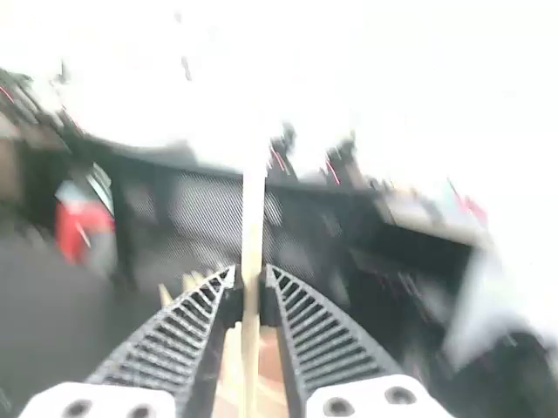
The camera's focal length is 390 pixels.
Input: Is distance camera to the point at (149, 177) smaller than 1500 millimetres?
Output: yes
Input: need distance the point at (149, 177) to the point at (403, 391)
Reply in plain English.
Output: Around 619 millimetres.
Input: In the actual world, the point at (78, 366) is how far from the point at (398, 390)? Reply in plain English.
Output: Straight line: 472 millimetres.
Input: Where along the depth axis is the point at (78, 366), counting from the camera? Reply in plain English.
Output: 452 millimetres, roughly.
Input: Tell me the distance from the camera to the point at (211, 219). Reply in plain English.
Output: Looks like 647 millimetres.
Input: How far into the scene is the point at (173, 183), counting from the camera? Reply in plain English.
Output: 638 millimetres.
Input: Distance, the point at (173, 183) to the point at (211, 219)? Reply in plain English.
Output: 83 millimetres
